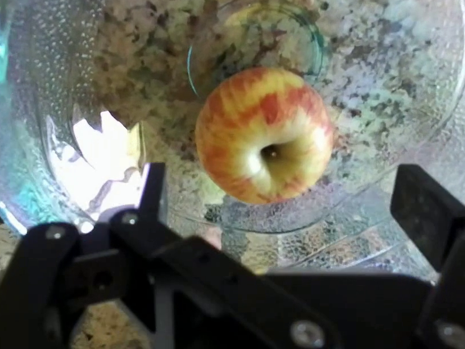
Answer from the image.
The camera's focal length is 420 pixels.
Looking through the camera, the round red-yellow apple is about 226 mm away.
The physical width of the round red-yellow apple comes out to 77 mm.
